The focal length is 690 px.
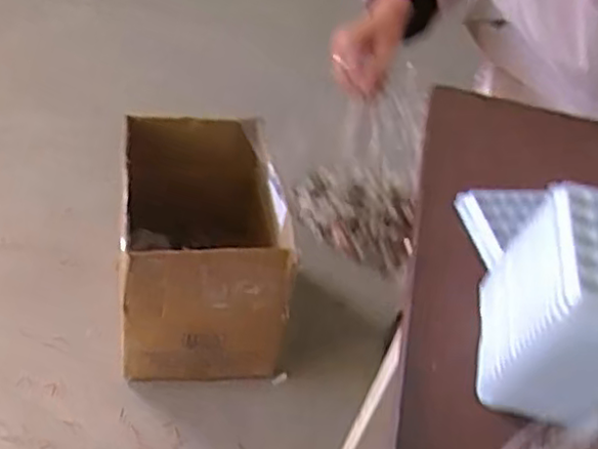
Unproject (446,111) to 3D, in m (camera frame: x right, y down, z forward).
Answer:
(0.136, -0.106, 0.680)

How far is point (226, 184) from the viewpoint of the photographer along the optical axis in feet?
4.65

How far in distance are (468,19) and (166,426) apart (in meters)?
0.77

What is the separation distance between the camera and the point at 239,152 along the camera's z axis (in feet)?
4.40

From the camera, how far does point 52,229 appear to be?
1.42 meters

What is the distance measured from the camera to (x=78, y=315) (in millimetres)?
1250

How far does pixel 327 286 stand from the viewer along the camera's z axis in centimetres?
142.9

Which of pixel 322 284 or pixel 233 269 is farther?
pixel 322 284

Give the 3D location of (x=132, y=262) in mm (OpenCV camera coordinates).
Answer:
(-250, 58, 1014)

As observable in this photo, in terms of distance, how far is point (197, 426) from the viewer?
115.3 centimetres

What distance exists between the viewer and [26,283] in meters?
1.30

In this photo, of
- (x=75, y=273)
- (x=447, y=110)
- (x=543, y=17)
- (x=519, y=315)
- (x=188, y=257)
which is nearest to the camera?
(x=519, y=315)

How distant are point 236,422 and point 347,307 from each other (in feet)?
1.18

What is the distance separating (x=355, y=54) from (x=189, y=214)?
2.343 feet

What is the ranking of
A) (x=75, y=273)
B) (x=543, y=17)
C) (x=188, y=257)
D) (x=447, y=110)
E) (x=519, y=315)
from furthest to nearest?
(x=75, y=273) → (x=188, y=257) → (x=543, y=17) → (x=447, y=110) → (x=519, y=315)

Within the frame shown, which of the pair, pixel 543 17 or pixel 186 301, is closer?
pixel 543 17

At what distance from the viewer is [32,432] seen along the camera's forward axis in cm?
105.9

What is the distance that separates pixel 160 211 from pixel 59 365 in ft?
1.48

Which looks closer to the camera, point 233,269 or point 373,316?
point 233,269

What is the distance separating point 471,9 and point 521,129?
33.3cm

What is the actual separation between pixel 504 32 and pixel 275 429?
71.6 cm

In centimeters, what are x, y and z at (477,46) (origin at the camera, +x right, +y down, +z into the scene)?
(23.5, -23.7, 97.9)

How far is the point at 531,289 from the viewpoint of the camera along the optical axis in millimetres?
419
